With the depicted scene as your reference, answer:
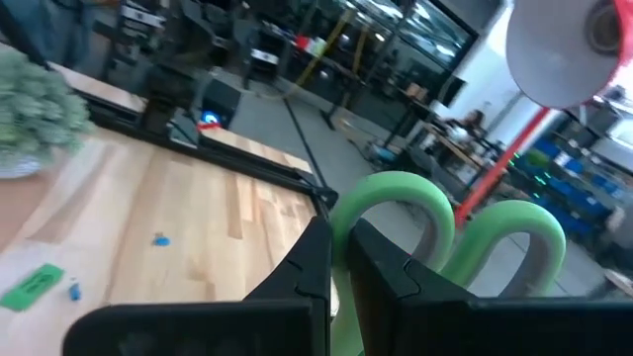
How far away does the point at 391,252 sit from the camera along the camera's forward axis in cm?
7.8

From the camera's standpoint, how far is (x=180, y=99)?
58.4 cm

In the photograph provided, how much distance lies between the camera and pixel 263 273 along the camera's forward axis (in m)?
0.488

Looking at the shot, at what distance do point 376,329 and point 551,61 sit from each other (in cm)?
36.8

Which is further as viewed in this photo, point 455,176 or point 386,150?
point 386,150

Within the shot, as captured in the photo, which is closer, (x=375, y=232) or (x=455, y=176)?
(x=375, y=232)

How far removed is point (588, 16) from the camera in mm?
296

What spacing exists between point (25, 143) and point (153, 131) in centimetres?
26.0

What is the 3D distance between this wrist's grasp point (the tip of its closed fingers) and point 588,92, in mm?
308

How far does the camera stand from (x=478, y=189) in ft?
1.304

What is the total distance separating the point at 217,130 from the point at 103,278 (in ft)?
1.575

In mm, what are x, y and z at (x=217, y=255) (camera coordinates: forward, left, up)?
(469, 143, -117)

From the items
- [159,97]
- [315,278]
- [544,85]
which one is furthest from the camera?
[159,97]

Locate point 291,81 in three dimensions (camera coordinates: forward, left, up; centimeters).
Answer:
(462.5, 34.1, 134.4)

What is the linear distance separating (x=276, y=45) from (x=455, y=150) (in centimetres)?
334.0

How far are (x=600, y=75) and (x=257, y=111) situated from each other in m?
3.339

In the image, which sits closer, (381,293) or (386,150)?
(381,293)

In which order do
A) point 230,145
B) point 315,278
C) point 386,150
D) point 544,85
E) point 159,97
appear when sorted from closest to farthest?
point 315,278, point 544,85, point 159,97, point 230,145, point 386,150

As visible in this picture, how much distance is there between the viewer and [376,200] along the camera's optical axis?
3.89 inches

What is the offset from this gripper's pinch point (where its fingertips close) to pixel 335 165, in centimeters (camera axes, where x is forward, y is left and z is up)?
(332.7, -20.9, 12.2)

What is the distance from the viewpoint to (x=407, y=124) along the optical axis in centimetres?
431.1

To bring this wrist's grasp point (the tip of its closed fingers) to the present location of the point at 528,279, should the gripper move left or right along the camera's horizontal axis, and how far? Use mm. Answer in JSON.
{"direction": "right", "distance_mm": 62}

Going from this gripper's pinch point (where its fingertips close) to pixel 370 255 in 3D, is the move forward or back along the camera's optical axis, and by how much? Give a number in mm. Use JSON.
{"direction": "back", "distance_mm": 31}

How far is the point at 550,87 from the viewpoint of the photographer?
1.060 feet

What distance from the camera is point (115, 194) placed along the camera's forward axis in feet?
1.511

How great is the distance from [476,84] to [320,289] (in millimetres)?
4849

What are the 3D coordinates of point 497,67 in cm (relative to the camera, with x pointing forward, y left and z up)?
(418.1, -238.8, 140.5)
